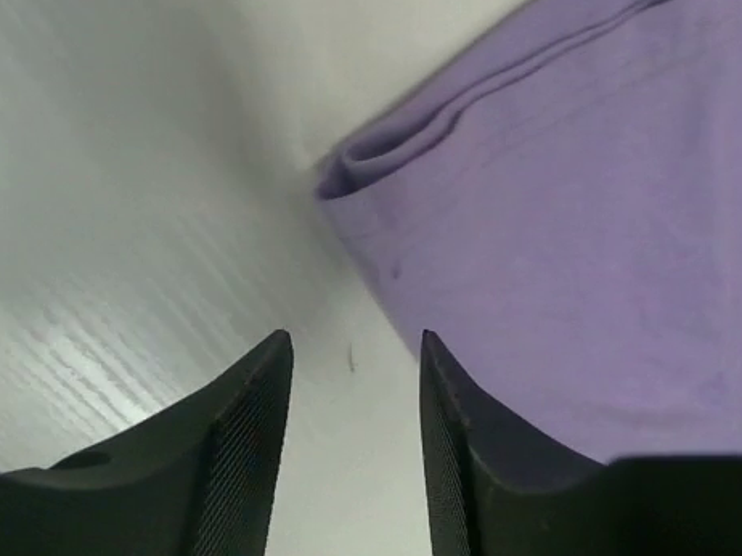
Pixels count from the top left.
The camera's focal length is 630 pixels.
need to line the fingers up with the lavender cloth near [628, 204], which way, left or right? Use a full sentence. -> In the photo, the lavender cloth near [628, 204] is found to the right of the gripper.
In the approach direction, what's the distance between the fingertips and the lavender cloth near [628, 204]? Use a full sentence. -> Moving straight along its axis, the tool tip reaches the level of the lavender cloth near [628, 204] after 7.7cm.
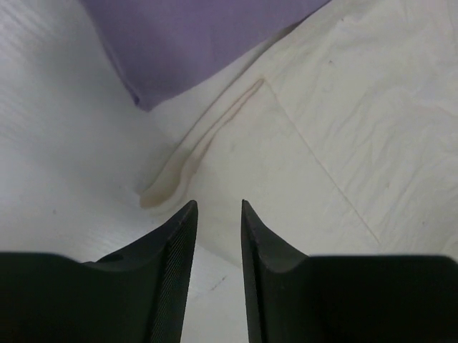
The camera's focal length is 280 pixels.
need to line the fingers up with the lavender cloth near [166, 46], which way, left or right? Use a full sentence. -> In the photo, the lavender cloth near [166, 46] is found to the left of the gripper.
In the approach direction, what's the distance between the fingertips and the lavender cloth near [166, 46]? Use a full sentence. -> Moving straight along its axis, the tool tip reaches the level of the lavender cloth near [166, 46] after 8.7cm.
